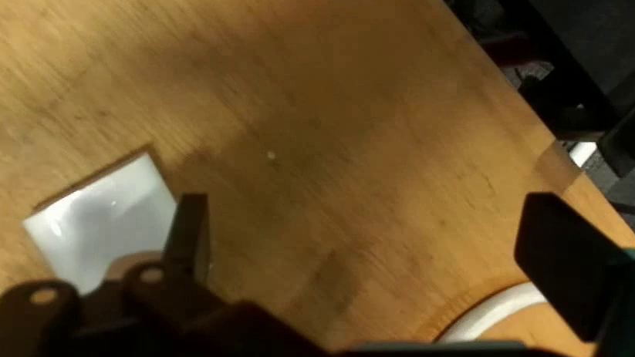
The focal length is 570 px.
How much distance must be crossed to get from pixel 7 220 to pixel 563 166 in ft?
0.711

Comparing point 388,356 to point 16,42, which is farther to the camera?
point 16,42

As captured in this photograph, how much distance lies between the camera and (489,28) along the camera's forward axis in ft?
0.778

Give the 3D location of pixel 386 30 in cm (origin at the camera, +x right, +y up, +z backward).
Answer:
(2.6, 5.5, -21.5)

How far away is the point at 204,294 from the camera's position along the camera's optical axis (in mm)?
105

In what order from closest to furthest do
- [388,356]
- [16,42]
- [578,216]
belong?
[388,356] < [578,216] < [16,42]

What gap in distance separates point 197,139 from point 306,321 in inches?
3.18

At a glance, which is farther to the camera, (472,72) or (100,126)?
(472,72)

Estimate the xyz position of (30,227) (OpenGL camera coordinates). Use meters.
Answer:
(-0.093, -0.016, -0.176)

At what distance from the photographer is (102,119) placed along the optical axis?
18.5 cm

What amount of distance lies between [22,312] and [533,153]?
0.205 meters

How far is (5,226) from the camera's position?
0.178 metres

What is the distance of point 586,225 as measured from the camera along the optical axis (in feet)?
0.458

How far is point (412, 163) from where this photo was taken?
22.4 cm

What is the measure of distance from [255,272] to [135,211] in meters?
0.050

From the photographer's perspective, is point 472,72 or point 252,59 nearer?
point 252,59

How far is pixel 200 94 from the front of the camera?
0.195m

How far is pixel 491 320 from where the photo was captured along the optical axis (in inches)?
9.16

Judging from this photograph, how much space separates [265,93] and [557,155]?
0.128 metres

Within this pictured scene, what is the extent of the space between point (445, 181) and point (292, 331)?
152 millimetres

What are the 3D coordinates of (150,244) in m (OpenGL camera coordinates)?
(-0.057, -0.022, -0.188)

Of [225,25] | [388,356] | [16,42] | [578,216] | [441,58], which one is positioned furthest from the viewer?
[441,58]

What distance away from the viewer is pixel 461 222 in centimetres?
23.4
